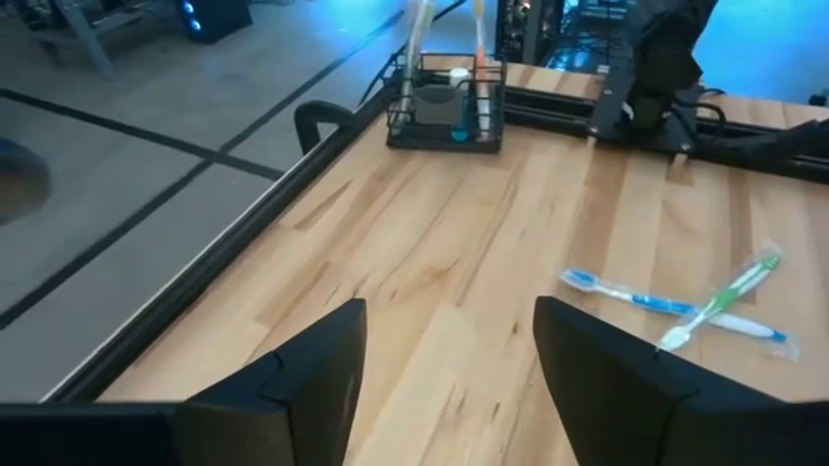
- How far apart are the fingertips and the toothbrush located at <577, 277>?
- 0.317 metres.
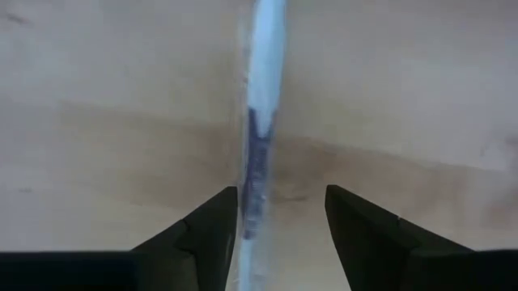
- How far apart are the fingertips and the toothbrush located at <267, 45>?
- 0.061 metres.
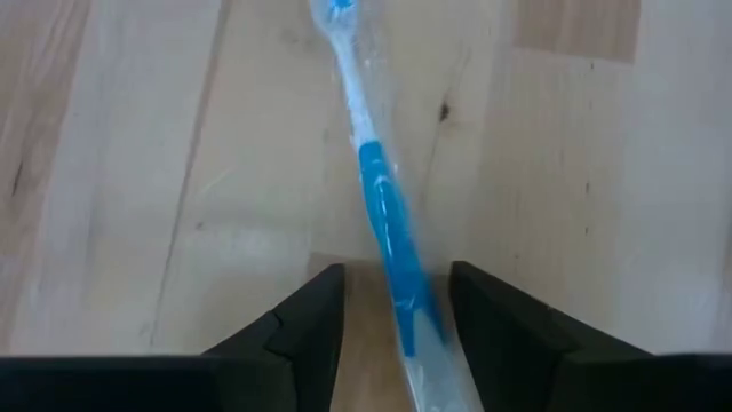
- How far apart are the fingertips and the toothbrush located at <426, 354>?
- 0.023 metres.
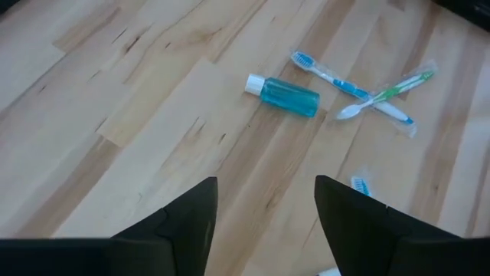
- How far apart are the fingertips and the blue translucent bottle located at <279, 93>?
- 0.204 metres.
